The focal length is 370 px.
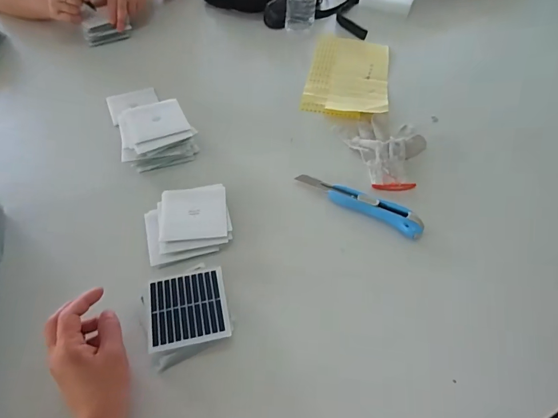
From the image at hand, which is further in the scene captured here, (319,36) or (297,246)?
(319,36)

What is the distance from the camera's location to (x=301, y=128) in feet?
2.170

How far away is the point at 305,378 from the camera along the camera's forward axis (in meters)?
0.487

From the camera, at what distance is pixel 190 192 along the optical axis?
1.767 ft

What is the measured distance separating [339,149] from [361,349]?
1.032ft

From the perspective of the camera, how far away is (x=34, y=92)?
74.1cm

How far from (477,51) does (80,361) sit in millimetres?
933

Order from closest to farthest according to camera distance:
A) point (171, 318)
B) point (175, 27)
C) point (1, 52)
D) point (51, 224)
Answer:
point (171, 318) → point (51, 224) → point (1, 52) → point (175, 27)

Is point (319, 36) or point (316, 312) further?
point (319, 36)

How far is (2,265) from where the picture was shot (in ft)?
1.548

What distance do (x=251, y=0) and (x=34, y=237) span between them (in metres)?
0.747

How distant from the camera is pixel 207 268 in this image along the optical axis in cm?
46.5

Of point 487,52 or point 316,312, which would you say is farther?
point 487,52

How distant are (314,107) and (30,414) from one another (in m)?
0.615

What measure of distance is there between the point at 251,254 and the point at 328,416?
23.0 centimetres

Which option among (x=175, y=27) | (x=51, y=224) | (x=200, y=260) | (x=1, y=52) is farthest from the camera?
(x=175, y=27)

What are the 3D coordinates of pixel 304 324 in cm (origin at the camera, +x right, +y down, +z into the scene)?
(3.4, 15.5, 49.9)

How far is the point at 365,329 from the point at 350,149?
292 millimetres

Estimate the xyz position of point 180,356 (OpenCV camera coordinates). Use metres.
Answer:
(-0.108, 0.163, 0.408)

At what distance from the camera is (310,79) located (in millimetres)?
753

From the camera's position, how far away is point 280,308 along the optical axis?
0.496 metres

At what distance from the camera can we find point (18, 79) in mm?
737

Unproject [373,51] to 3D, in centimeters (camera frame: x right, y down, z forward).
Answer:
(20.8, -34.9, 82.6)
